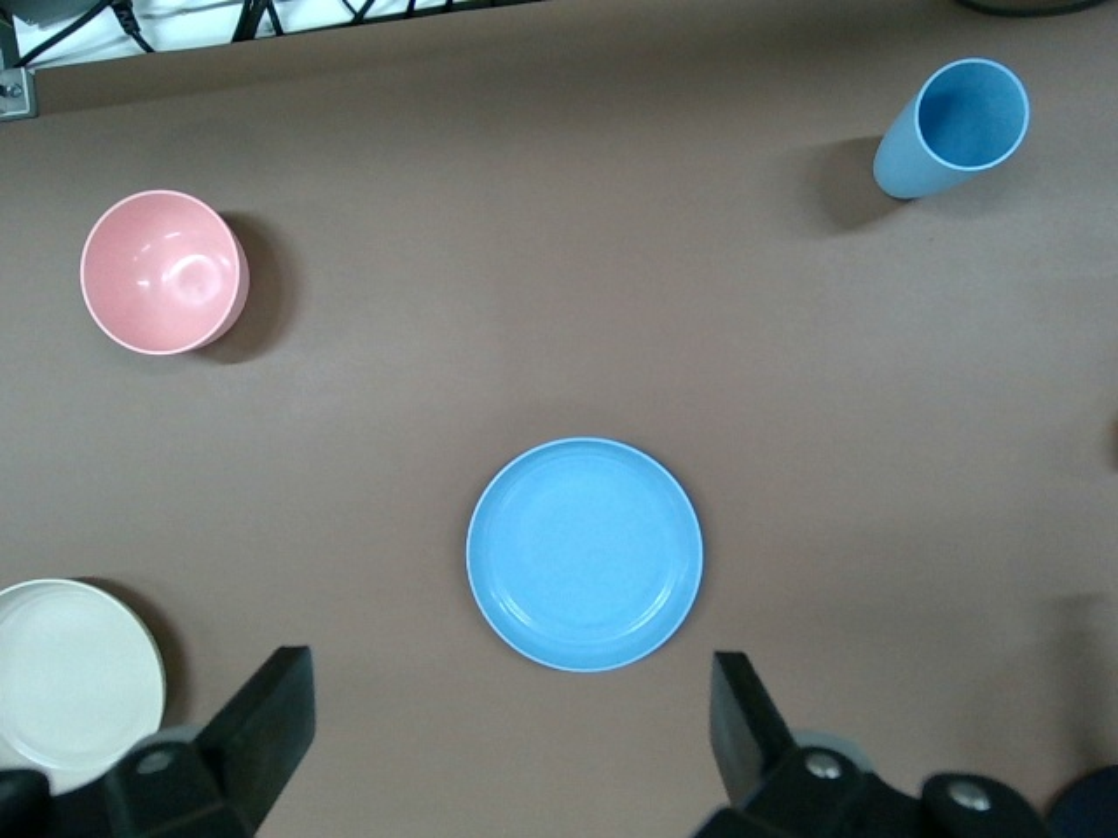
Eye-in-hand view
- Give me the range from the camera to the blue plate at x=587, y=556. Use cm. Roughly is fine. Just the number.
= 59
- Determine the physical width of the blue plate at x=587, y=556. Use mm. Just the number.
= 203
